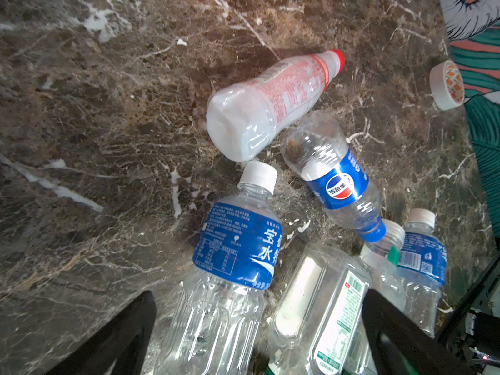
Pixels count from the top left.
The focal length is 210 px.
move needed by the fingertips to reach the white-capped bottle seen at 210,337, gripper frame Left by 2.9 cm, down by 5.7 cm, forward by 1.8 cm.
Is the red cap left or right of the gripper, and by how much? Right by 10.6 cm.
How far in the gripper's pointing direction does the red cap lie beyond the fingertips? About 23.9 cm.
